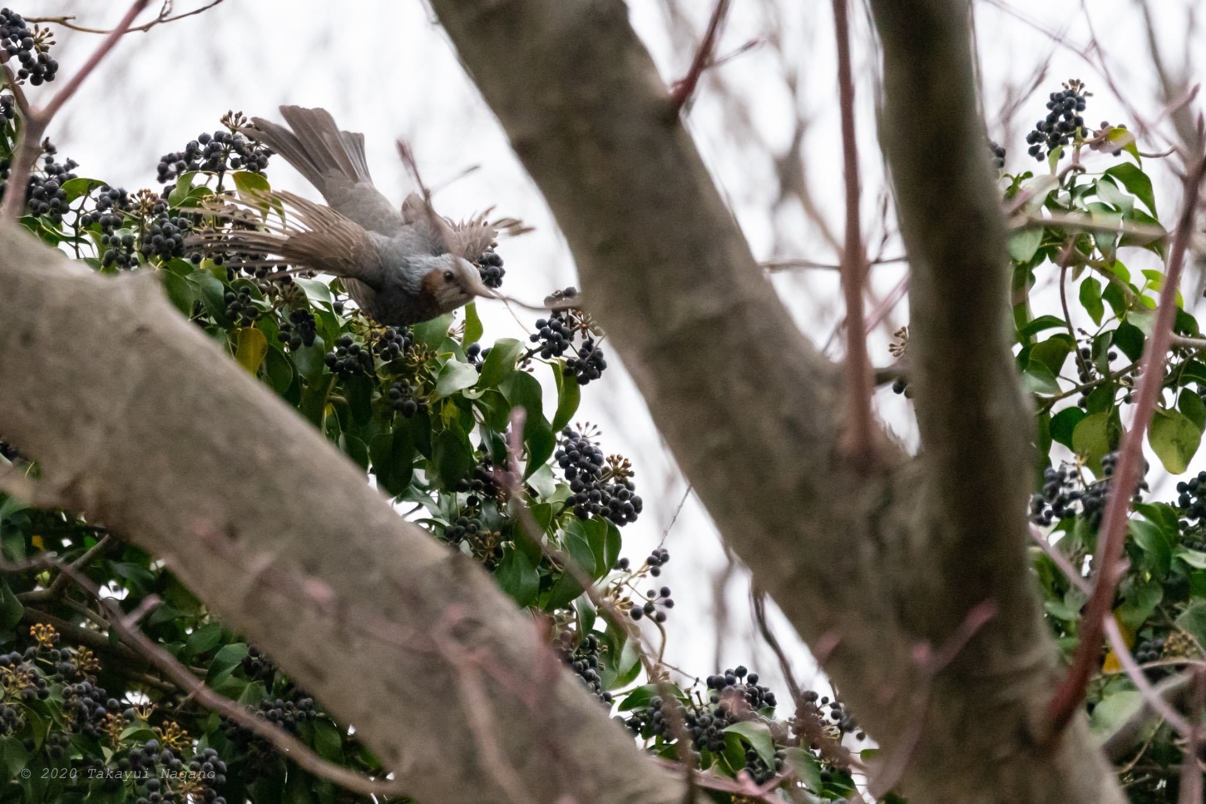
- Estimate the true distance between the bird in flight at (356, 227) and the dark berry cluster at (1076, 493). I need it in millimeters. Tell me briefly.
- The bird in flight at (356, 227) and the dark berry cluster at (1076, 493) are 577 mm apart.
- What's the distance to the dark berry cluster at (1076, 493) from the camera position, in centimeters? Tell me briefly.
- The distance from the camera to the dark berry cluster at (1076, 493) is 120 cm.
